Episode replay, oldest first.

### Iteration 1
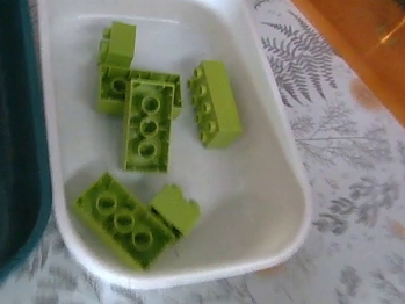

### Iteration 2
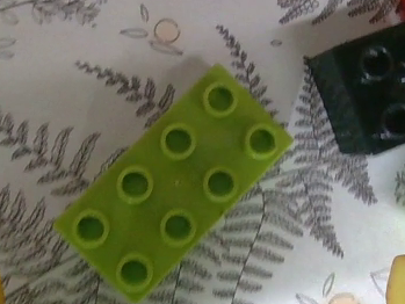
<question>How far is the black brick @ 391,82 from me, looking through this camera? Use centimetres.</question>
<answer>Approximately 12.1 cm</answer>
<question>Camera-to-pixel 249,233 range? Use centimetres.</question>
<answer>Approximately 13.7 cm</answer>
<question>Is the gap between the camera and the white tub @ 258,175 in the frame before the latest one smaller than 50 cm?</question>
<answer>Yes</answer>
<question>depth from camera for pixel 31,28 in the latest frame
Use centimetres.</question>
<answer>Approximately 12.7 cm</answer>
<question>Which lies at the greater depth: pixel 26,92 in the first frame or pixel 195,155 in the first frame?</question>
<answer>Pixel 195,155 in the first frame</answer>
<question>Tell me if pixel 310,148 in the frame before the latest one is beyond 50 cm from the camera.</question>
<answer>No</answer>
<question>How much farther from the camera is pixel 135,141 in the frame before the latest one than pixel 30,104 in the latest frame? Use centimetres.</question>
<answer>19.2 cm</answer>
